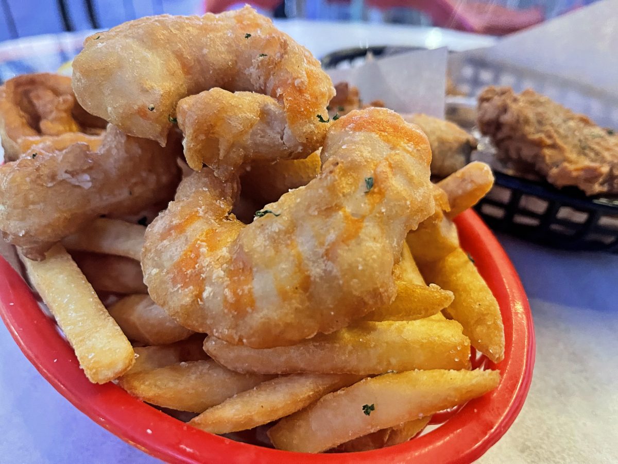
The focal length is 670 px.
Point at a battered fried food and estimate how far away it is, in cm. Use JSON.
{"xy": [295, 239], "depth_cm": 15.6}
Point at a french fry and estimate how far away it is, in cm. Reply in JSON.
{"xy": [356, 349], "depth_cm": 17.2}
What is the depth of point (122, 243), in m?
0.199
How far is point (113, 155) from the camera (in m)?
0.199
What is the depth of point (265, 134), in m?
0.179
